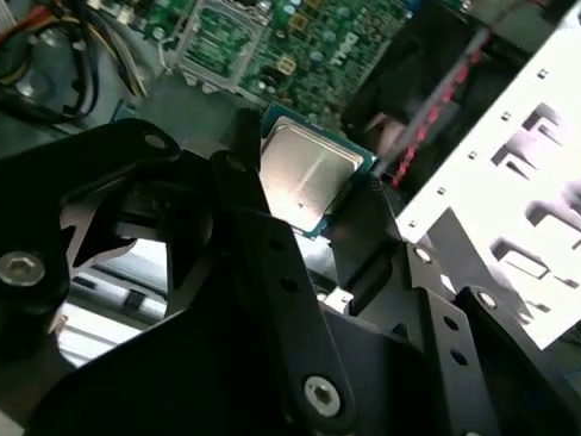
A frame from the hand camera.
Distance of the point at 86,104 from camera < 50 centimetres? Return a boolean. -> True
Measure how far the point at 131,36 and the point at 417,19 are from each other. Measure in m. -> Straight line: 0.202 metres.
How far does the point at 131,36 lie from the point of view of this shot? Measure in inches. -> About 13.2 inches.
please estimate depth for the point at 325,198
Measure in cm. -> Around 15.2 centimetres.
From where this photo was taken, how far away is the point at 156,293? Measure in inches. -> Roughly 10.7 inches from the viewpoint.
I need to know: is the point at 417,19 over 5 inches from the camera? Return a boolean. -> True
